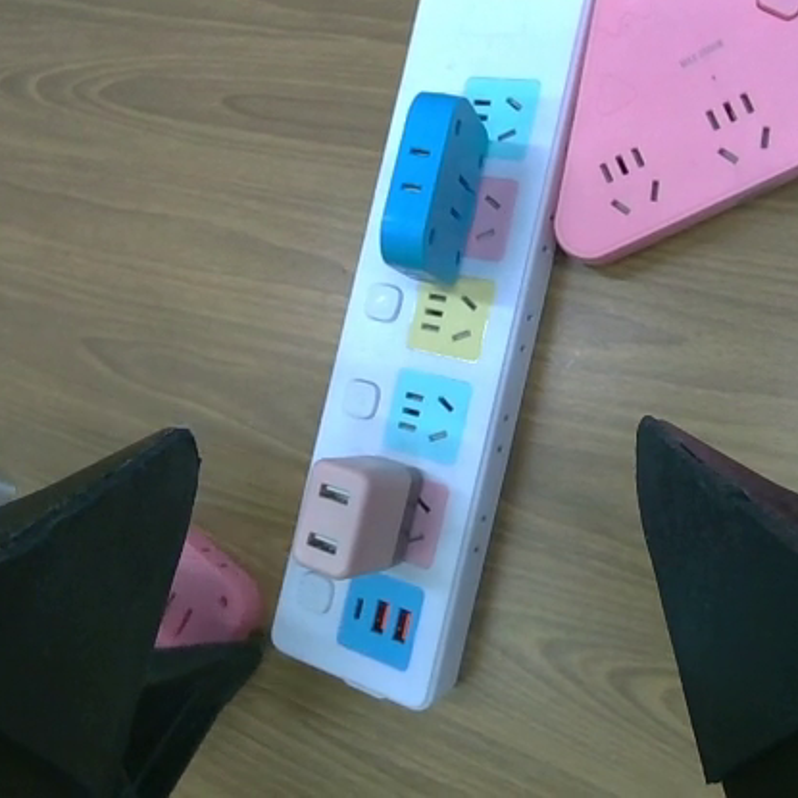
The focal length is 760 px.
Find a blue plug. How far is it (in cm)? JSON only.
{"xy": [439, 164], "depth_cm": 25.6}
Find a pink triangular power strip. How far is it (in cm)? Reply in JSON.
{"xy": [741, 66], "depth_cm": 26.6}
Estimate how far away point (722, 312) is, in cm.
29.3
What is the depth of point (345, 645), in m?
0.306
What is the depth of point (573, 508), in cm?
30.7
